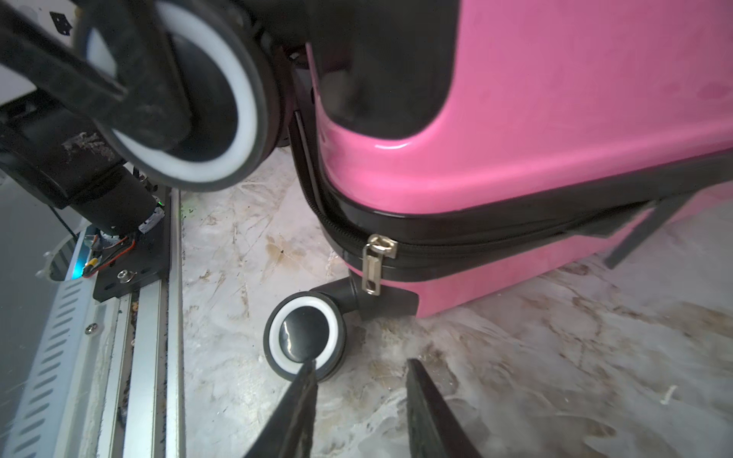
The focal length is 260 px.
gripper pushed 5.9 inches where it points... still short of the small wheel at column 304, row 328? (Y/N)
Answer: N.
right of the claw: the small wheel at column 304, row 328? (Y/N)
Answer: N.
